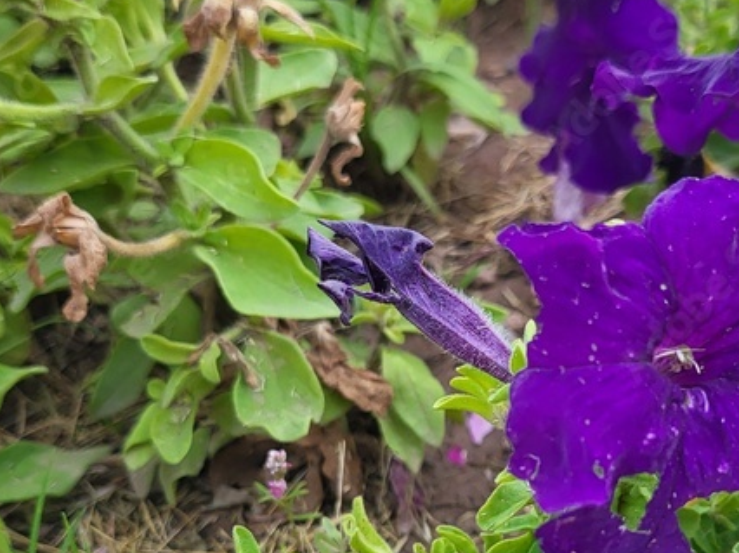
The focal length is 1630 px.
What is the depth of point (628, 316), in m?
0.27
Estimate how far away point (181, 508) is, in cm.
36.9
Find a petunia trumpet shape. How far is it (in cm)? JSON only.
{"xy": [694, 378], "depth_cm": 27.3}
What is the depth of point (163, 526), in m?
0.36
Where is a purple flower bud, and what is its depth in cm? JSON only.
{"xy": [406, 290], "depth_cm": 28.1}
